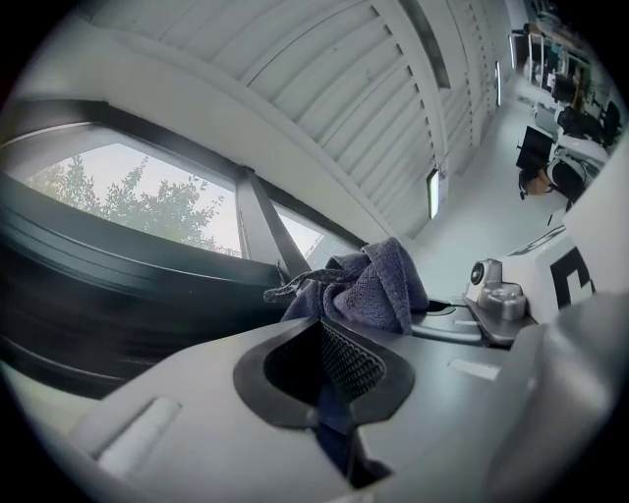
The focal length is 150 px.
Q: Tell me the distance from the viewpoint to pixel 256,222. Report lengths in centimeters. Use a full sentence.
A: The distance from the camera to pixel 256,222 is 34.8 centimeters.
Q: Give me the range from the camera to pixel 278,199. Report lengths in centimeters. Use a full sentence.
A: Pixel 278,199 appears at a camera distance of 92.2 centimeters.
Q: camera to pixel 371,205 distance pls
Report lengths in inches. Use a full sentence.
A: From where the picture was taken, pixel 371,205 is about 64.9 inches away.
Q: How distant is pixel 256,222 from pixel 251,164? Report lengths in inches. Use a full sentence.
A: Going straight from pixel 251,164 to pixel 256,222 covers 24.4 inches.
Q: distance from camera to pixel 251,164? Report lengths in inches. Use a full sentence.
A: The camera sees pixel 251,164 at a depth of 29.2 inches.
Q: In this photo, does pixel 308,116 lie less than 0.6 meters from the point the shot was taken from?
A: No.
